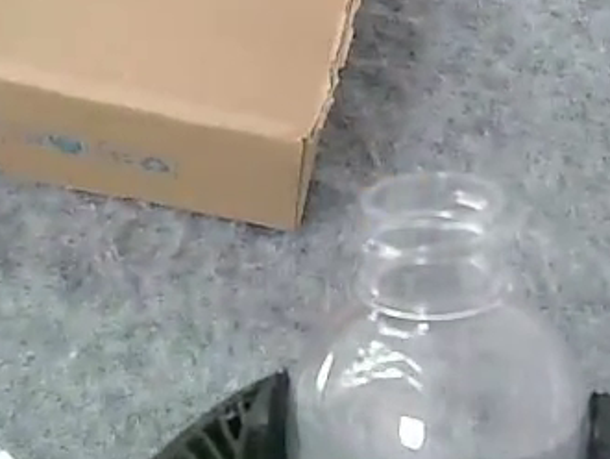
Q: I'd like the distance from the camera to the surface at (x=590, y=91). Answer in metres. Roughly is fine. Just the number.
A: 0.27
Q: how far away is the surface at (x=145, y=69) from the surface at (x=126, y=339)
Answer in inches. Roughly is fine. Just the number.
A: 3
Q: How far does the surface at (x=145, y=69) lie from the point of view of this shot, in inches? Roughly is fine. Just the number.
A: 11
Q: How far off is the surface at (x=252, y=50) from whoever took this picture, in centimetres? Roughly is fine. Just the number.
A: 27
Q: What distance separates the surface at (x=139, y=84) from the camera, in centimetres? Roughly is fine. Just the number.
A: 27
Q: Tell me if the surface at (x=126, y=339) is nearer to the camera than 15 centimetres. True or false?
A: false
